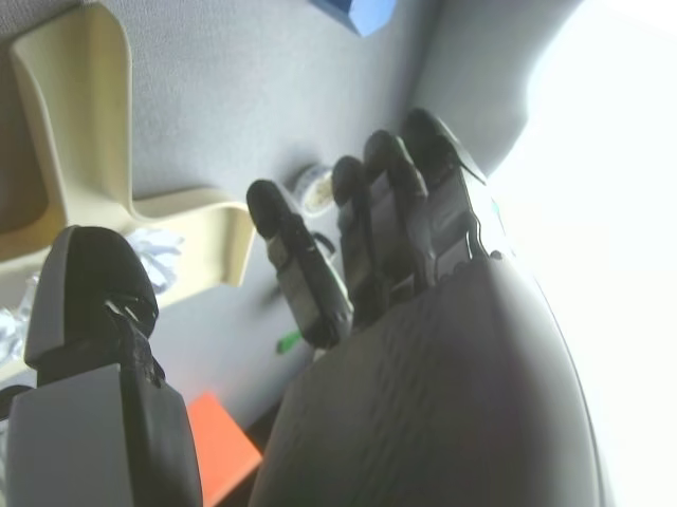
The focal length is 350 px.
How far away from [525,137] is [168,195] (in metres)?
0.253

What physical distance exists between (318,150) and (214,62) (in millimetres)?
112

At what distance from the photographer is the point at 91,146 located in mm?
140

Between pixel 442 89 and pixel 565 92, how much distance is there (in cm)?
9.2

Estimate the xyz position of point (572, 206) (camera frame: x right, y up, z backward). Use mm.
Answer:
(180, 54, -297)

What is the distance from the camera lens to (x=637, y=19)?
208 millimetres

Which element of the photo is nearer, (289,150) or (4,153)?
(4,153)

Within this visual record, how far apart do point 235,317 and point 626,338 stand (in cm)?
39.7

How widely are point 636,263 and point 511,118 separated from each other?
172mm

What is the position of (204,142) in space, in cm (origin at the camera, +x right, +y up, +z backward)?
(-8.2, 6.7, -18.2)

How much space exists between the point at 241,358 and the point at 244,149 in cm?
30.7

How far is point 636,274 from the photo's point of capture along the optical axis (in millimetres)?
308

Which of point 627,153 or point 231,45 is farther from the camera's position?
point 627,153

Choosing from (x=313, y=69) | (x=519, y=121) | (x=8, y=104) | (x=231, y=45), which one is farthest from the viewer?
(x=519, y=121)

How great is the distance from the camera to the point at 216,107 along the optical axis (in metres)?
0.173

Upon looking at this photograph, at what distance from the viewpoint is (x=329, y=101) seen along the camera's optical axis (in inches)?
9.23

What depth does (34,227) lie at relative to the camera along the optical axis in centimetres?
14.3

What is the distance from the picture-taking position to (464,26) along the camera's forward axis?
0.251 metres

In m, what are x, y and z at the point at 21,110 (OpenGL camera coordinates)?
(-0.116, 0.054, -0.115)

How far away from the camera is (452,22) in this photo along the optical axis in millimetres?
256

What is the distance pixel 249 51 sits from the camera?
0.165 m

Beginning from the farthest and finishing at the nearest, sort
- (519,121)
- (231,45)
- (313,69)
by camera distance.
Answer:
(519,121), (313,69), (231,45)
